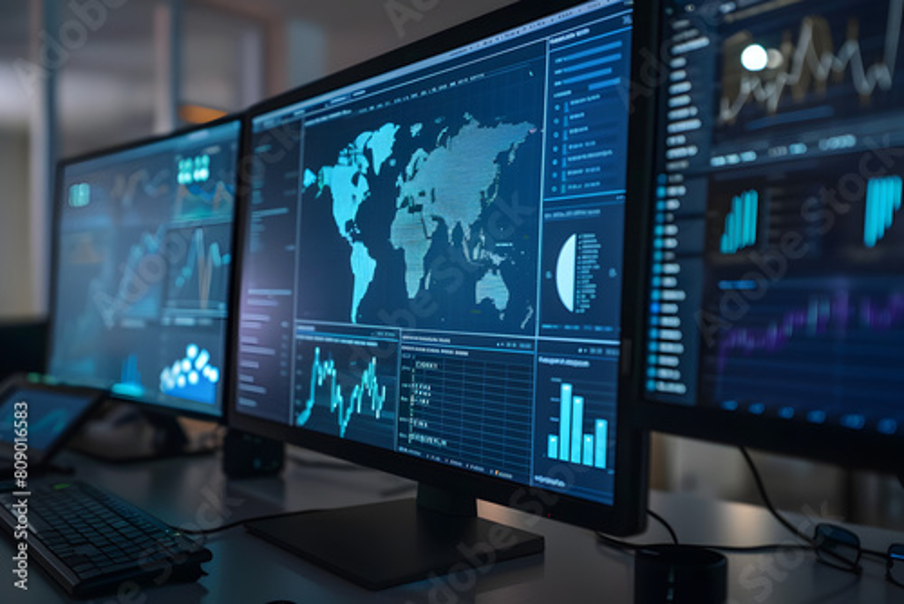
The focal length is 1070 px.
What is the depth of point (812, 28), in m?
0.707
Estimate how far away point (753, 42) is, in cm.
73.3
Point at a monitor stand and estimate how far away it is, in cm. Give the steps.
Position in the image: (398, 539)
Opposite edges: (246, 528), (543, 539)
Apparent size = √((543 - 246)² + (539 - 528)²) = 297 px
Actual size ≈ 25.8 cm
Distance = focal length · actual size / apparent size = 1070 · 25.8 / 297 = 92.9 cm
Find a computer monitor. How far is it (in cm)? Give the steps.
Position in the image: (145, 270)
Opposite edges: (131, 400), (160, 140)
Apparent size = √((160 - 131)² + (400 - 140)²) = 262 px
Actual size ≈ 32.2 cm
Distance = focal length · actual size / apparent size = 1070 · 32.2 / 262 = 131.5 cm
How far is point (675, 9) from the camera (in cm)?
77.4
